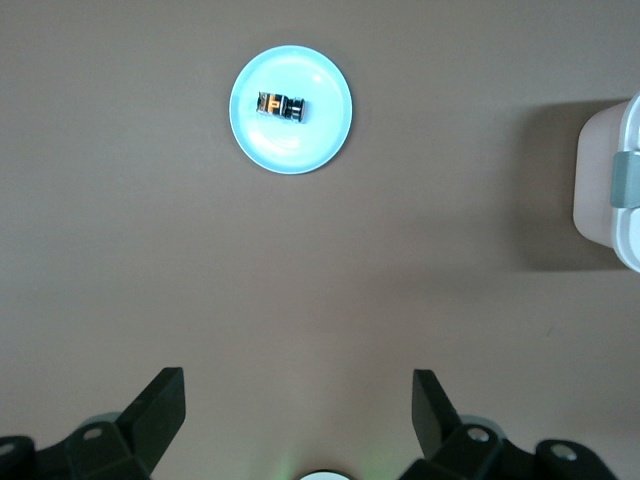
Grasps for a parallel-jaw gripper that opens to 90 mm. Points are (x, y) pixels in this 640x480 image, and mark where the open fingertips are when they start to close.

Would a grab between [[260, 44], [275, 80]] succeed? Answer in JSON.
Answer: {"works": true}

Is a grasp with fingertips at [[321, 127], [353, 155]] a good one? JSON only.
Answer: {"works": true}

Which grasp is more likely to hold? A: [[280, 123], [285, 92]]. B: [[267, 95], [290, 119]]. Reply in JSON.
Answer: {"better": "A", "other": "too_narrow"}

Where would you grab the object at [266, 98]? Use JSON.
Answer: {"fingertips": [[279, 125], [286, 91]]}

